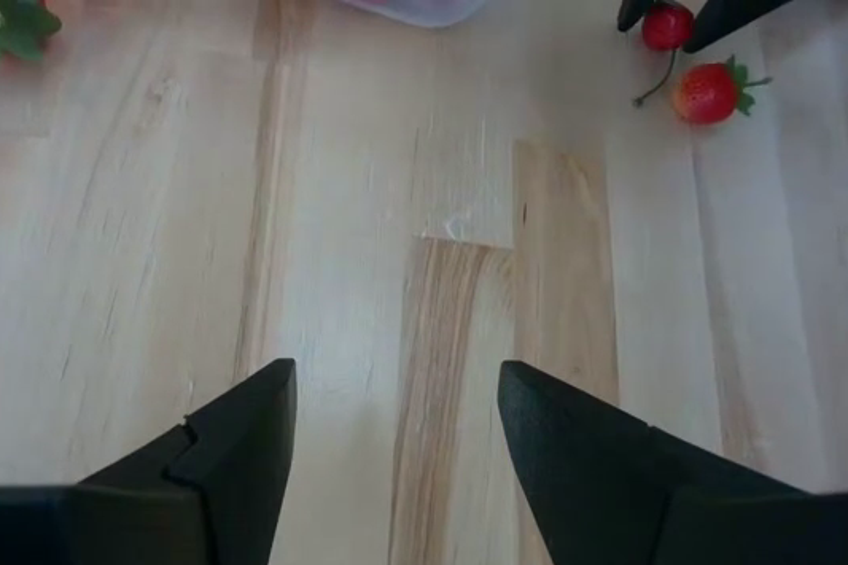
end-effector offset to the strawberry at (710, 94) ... 14.7 centimeters to the right, then 6.0 centimeters up, then 14.4 centimeters forward
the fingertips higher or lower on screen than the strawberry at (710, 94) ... lower
